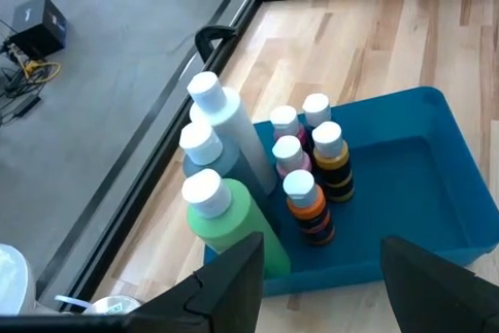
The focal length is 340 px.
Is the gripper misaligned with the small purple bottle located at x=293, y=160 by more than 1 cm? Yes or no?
Yes
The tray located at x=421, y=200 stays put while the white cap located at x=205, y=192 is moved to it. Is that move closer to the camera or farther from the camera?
Farther
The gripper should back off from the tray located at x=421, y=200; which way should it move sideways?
Left
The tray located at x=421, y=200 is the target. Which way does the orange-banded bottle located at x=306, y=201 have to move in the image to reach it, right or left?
Right
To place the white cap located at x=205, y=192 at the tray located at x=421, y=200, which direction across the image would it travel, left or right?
Right
